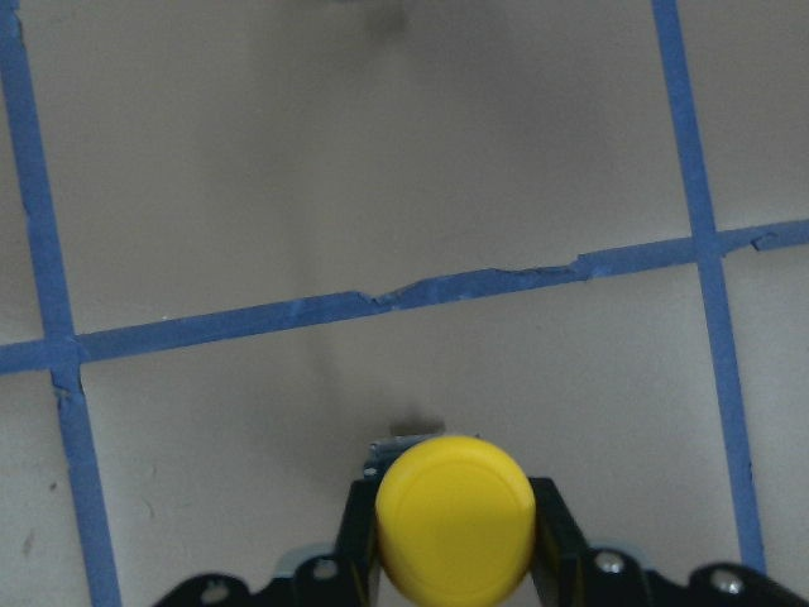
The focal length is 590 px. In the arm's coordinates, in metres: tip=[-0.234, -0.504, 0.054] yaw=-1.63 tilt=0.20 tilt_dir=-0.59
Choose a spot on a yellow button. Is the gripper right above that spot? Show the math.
Yellow button: at (456, 508)
Where the gripper would land: (450, 515)
Offset right in the image ≈ -0.001 m
Offset up in the image ≈ 0.008 m
Image right, in the arm's axes = (cos(yaw), sin(yaw)) = (cos(-1.63), sin(-1.63)) = (-0.059, -0.998)
Image up, in the arm's axes = (-sin(yaw), cos(yaw)) = (0.998, -0.059)
Move = offset right * image right + offset up * image up = -0.001 * (-0.059, -0.998) + 0.008 * (0.998, -0.059) = (0.008, 0.001) m
Target = tip + move = (-0.234, -0.504) + (0.008, 0.001) = (-0.226, -0.503) m
Length of the move = sqrt(0.008^2 + 0.001^2) = 0.008 m
Lined up (within 0.02 m)? 0.008 < 0.02, so yes
